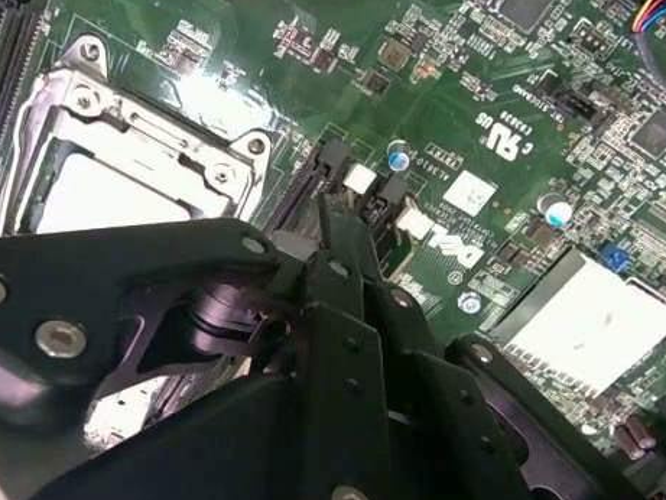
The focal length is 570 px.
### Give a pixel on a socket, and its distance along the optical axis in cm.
(124,191), 17.8 centimetres

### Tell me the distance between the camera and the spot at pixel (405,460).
8.7 centimetres

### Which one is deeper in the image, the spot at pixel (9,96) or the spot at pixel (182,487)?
The spot at pixel (9,96)

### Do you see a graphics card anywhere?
No

